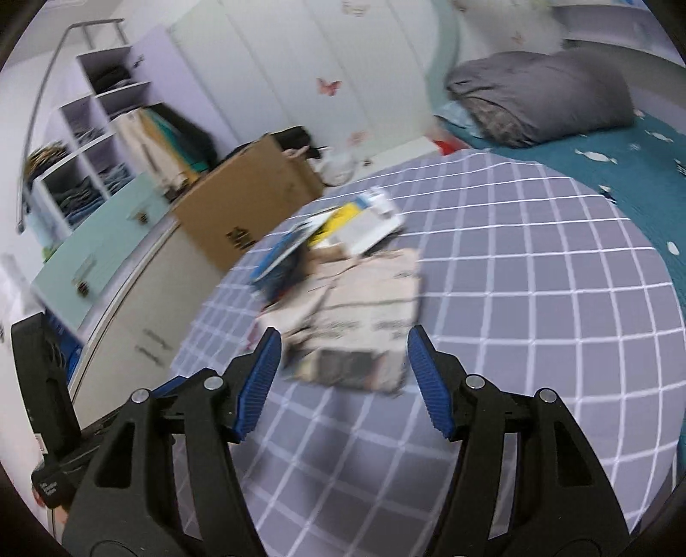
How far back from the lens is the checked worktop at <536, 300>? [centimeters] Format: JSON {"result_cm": 14}
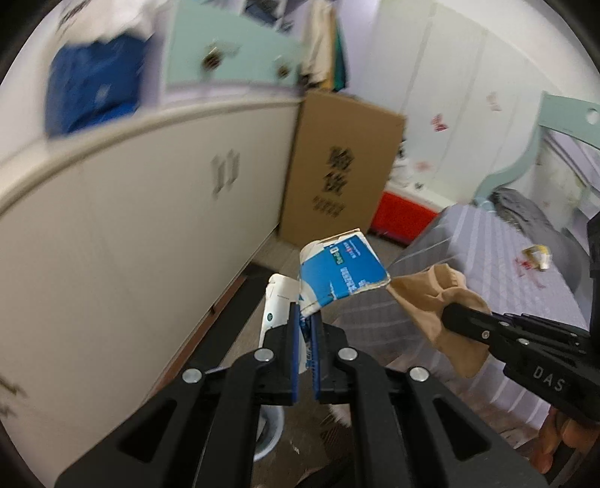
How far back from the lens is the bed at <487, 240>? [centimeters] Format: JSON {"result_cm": 32}
